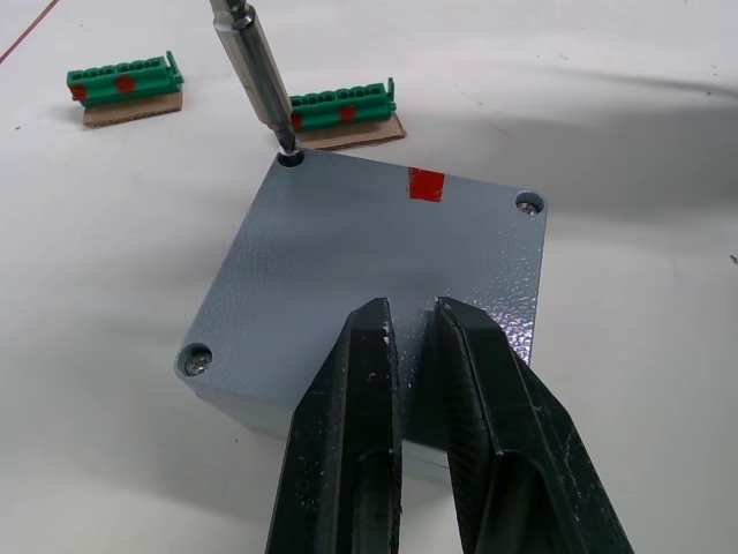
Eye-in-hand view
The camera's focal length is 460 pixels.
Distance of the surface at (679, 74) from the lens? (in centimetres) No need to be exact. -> Around 24 centimetres.
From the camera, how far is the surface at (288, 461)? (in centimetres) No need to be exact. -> The camera is 6 centimetres from the surface at (288, 461).
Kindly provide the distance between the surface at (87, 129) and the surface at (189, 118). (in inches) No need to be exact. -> I'd say 2 inches.
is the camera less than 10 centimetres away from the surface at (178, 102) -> no
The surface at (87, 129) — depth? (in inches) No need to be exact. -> I'd estimate 9 inches.
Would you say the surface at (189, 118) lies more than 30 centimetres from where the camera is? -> no
